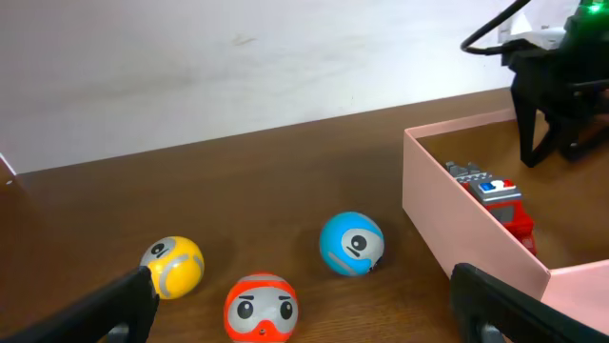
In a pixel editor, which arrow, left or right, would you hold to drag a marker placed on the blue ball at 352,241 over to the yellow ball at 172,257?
Left
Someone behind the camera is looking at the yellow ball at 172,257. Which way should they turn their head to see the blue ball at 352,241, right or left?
Right
